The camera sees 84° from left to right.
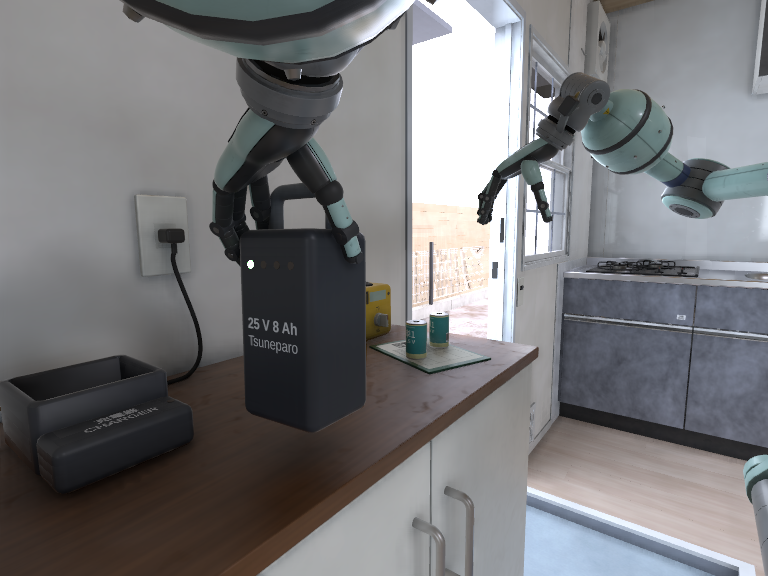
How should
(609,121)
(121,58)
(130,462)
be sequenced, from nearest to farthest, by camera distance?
(130,462) < (121,58) < (609,121)

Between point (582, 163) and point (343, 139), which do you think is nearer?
point (343, 139)

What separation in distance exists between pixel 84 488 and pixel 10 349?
238 mm

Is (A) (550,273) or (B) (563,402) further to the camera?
(B) (563,402)

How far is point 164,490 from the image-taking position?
1.128 feet

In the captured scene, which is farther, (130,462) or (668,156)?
(668,156)

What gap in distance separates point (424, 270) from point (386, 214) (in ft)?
16.136

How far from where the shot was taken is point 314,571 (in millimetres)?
337

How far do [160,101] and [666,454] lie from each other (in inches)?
97.26

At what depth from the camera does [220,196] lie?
0.340 m

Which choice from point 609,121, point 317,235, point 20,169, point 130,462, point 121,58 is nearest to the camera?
point 317,235

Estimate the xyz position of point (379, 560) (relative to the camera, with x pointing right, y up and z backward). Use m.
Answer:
(-0.004, -0.261, -0.410)

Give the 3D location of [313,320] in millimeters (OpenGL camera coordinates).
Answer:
(-56, -26, -341)

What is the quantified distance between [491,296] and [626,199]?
1.453m

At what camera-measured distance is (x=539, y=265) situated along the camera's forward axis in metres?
1.982

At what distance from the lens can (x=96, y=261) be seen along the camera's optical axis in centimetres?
54.0

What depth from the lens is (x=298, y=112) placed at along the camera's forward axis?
0.257 meters

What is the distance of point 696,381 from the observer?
2042 millimetres

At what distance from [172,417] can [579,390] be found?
2.389m

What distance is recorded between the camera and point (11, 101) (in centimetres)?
46.4

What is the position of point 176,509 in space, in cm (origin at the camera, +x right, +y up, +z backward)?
(-15.5, -16.6, -32.0)

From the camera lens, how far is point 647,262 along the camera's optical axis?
2.581 meters

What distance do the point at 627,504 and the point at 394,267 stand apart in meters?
1.451
